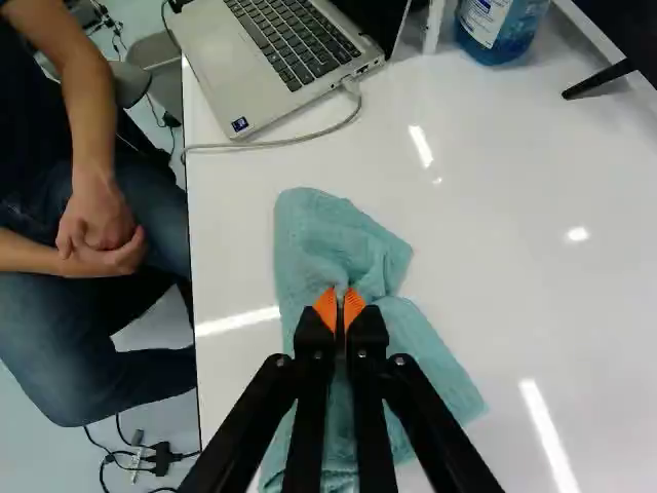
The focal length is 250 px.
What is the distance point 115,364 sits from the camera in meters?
0.526

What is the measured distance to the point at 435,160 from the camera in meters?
0.260

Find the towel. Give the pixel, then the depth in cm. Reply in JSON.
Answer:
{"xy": [314, 232], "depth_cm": 21.4}

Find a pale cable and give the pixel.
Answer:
(297, 138)

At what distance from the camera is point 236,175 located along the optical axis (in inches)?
11.25

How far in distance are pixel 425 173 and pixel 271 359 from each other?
231 mm

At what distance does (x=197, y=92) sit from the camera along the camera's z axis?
337 millimetres

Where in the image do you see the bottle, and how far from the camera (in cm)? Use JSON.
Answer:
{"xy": [500, 27], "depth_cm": 25.2}

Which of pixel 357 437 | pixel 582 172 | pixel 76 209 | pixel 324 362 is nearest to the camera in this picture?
pixel 357 437

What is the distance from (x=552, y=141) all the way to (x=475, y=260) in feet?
0.532

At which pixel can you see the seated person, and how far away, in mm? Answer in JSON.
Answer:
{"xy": [99, 232], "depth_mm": 392}

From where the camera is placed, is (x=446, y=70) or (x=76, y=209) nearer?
(x=446, y=70)

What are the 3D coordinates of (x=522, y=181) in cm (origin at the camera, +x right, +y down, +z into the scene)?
(18.3, -7.4, 24.2)

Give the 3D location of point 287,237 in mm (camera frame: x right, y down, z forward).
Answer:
(-46, -17, 226)

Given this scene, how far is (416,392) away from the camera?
0.106 m

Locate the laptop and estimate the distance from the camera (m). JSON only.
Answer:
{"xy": [282, 52], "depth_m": 0.324}

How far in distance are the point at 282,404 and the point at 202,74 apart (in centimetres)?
41.8

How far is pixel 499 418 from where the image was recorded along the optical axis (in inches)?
7.16

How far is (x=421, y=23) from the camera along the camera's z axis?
1.088ft

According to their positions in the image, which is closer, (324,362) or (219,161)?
(324,362)

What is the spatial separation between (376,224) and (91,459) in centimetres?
149.2

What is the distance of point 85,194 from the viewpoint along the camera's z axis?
1.232 ft
